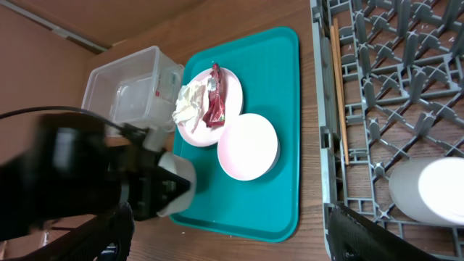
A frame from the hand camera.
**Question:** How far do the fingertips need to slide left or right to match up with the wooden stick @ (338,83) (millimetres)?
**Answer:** Right: 173 mm

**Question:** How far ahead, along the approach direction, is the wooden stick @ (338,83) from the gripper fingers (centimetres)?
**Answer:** ~30.3 cm

